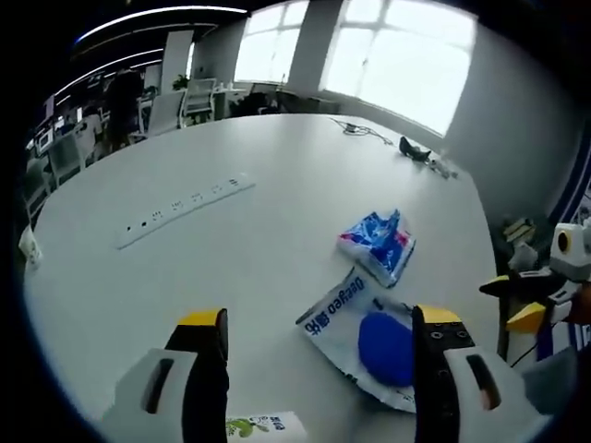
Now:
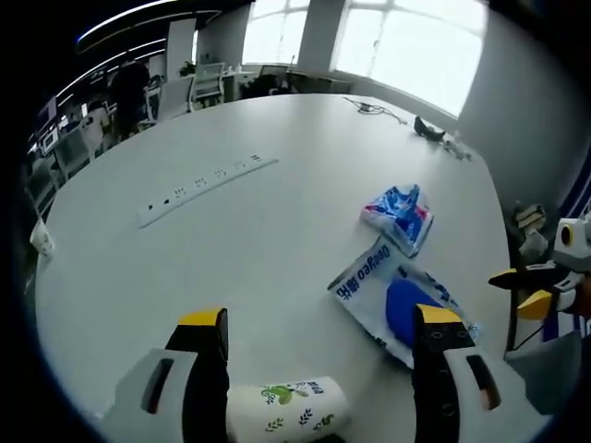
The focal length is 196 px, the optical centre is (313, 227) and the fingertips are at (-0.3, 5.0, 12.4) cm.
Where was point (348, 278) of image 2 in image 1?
[318, 312]
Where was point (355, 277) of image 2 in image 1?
[324, 311]
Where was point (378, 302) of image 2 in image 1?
[350, 335]
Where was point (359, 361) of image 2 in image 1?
[325, 399]
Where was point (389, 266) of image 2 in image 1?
[363, 298]
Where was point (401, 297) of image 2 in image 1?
[375, 331]
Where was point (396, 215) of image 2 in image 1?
[373, 244]
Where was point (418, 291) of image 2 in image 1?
[395, 323]
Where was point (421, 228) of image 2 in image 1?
[401, 255]
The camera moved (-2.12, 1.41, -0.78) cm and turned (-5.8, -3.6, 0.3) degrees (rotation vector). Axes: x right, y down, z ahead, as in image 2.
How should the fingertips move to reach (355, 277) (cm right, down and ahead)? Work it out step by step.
In image 1: (324, 311)
Lens distortion: small
Corrected for the turn = (324, 311) rotated by (5.8, 3.6, -0.3) degrees = (336, 289)
Disparity in x = 336 - 355 = -19 px
Pixels from centre = 336 - 313 = 23 px
Depth = (focal length × move right - pixels from centre × move ahead) / disparity = (196 × (-2.12) - 23 × (-0.78)) / (-19) = (-415.52 - (-17.94)) / (-19) = -397.58 / (-19) = 20.9 cm
Right of the camera ≈ 4.7 cm
Down from the camera ≈ 5.5 cm
From the fingertips = (right, down, depth) - fingertips = (4.7, 5.5, 20.9) - (-0.3, 5.0, 12.4) = (5.0, 0.5, 8.5) cm
Between the fingers? no
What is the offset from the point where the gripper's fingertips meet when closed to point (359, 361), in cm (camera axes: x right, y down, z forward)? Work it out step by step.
In image 1: (325, 399)
Lens distortion: too large to triangulate
Estimated depth ≈ 16.2 cm
Right of the camera ≈ 4.8 cm
Down from the camera ≈ 13.7 cm
From the fingertips = (right, down, depth) - fingertips = (4.8, 13.7, 16.2) - (-0.3, 5.0, 12.4) = (5.1, 8.7, 3.8) cm
Between the fingers? no
